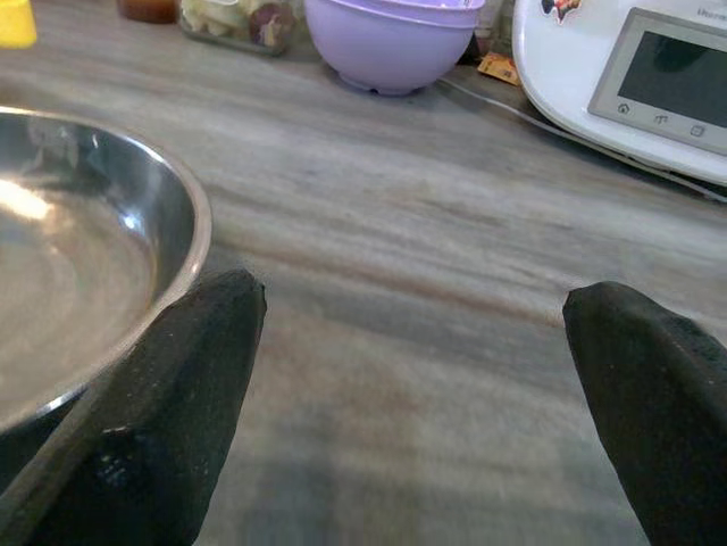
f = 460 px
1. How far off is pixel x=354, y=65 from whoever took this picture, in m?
0.357 m
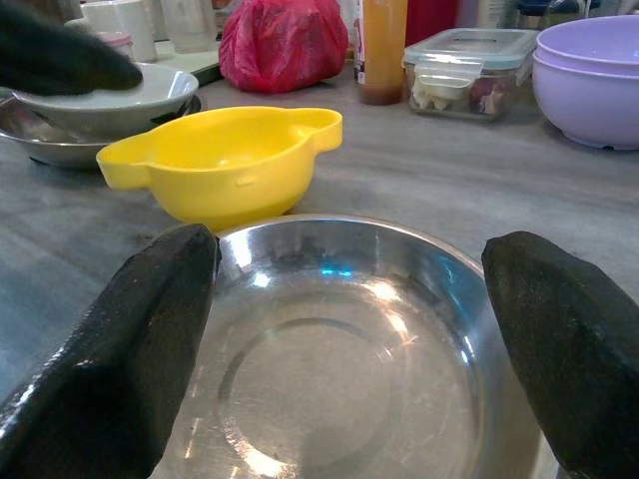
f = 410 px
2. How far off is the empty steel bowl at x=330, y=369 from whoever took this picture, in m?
0.170 m
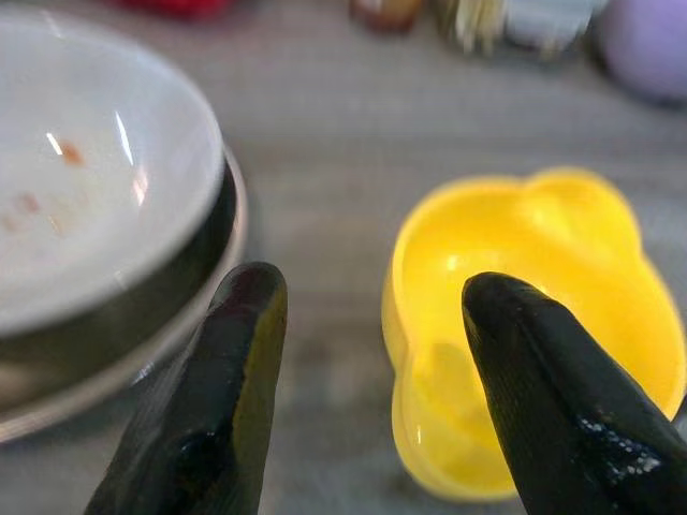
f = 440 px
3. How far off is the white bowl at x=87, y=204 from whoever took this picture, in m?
0.186 m
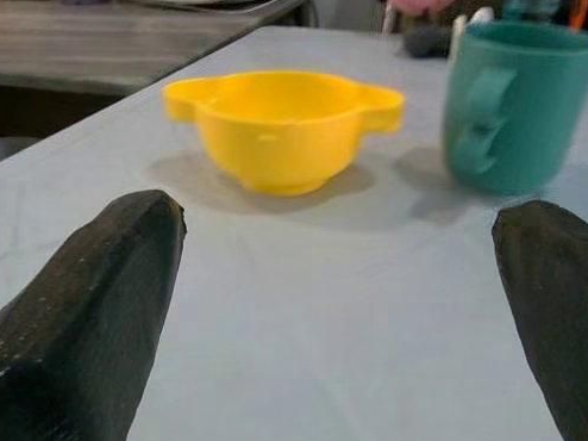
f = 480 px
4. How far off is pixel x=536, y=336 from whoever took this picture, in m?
0.084 m
